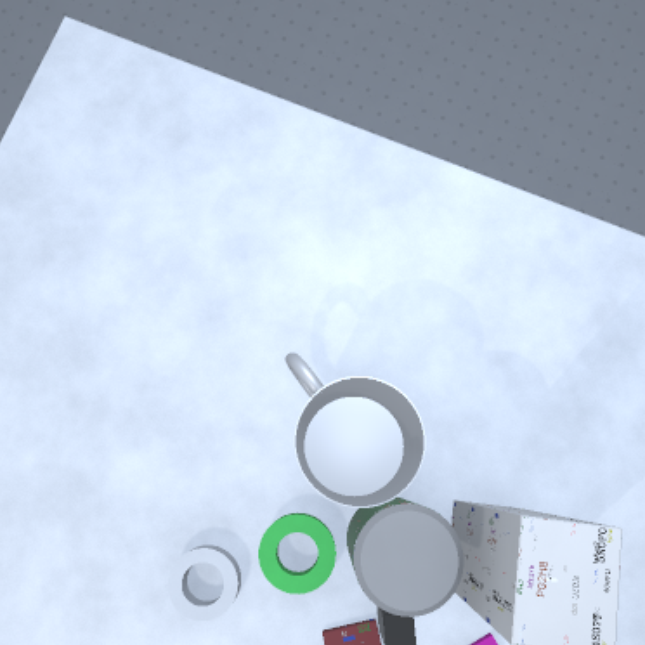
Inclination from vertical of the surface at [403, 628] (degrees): 90
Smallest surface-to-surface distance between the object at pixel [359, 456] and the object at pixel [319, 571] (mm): 22
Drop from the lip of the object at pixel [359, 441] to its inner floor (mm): 82
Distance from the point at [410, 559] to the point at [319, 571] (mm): 119
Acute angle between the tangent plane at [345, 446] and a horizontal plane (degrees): 0
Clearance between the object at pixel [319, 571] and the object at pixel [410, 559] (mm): 9
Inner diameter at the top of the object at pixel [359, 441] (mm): 85
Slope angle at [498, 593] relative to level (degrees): 90
